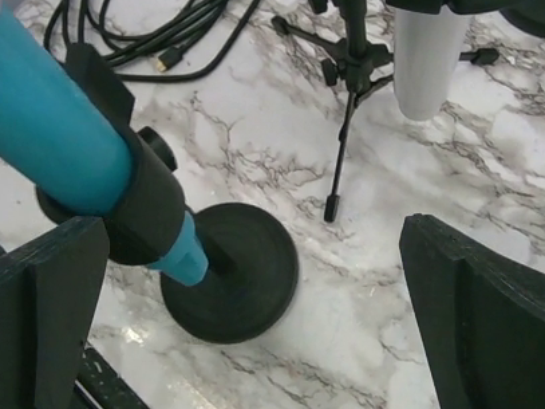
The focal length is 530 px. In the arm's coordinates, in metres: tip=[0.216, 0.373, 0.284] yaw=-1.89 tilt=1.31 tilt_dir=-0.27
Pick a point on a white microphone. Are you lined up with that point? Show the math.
White microphone: at (429, 39)
Where the gripper would land if lowered vertically: (340, 335)
Gap right in the image ≈ 0.065 m
Gap up in the image ≈ 0.099 m
Image right, in the arm's axes = (cos(yaw), sin(yaw)) = (cos(-1.89), sin(-1.89)) = (-0.314, -0.949)
Image up, in the arm's axes = (-sin(yaw), cos(yaw)) = (0.949, -0.314)
Move = gap right * image right + gap up * image up = 0.065 * (-0.314, -0.949) + 0.099 * (0.949, -0.314) = (0.074, -0.093) m
Goal = tip + move = (0.216, 0.373) + (0.074, -0.093) = (0.290, 0.280) m
Distance to move = sqrt(0.074^2 + (-0.093)^2) = 0.119 m
Lined up (within 0.02 m)? 0.119 >= 0.02, so no
